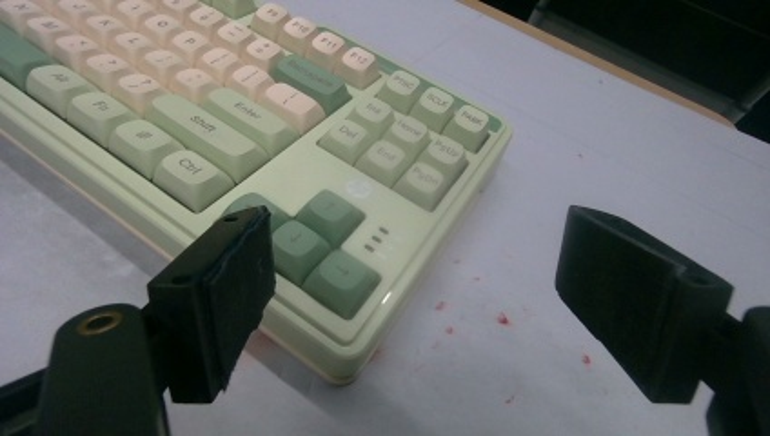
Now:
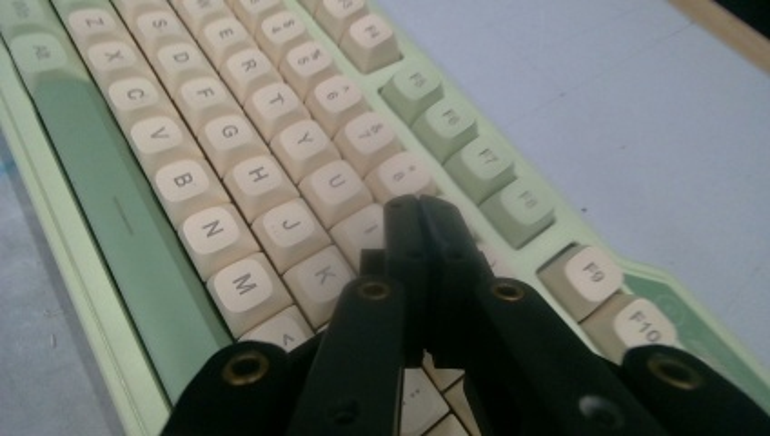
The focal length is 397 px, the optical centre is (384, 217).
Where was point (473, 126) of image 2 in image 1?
out of view
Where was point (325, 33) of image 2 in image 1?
out of view
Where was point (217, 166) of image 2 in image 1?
out of view
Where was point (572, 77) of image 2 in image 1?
out of view
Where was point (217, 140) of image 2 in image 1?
out of view
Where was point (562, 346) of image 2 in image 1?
on the gripper
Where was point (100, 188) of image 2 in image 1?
out of view
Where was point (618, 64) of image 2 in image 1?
out of view
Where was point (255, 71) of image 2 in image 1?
out of view
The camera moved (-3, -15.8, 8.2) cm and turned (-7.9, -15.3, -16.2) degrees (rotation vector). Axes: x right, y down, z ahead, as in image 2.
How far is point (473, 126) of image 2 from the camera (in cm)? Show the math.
Same point in image 1: out of view, so can't triangulate
Depth by eye ~ 13.3 cm
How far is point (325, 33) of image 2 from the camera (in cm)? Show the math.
Same point in image 1: out of view, so can't triangulate
Depth by eye ~ 15.6 cm
